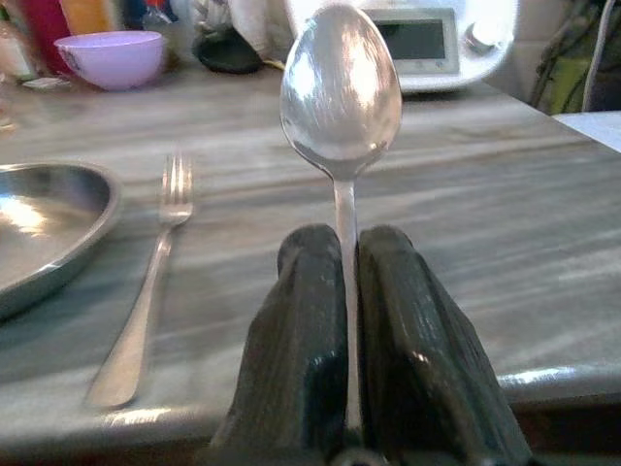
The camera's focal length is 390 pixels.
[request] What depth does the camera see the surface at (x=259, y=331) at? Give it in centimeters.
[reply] 6.6 cm
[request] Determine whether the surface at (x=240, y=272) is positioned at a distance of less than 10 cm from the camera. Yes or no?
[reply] No
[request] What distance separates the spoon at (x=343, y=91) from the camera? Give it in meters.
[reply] 0.120 m
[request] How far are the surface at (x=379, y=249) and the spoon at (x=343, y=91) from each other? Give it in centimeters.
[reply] 5.8 cm
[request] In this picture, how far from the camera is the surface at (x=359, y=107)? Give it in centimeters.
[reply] 12.0 cm
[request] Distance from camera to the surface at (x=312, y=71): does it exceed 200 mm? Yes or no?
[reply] No
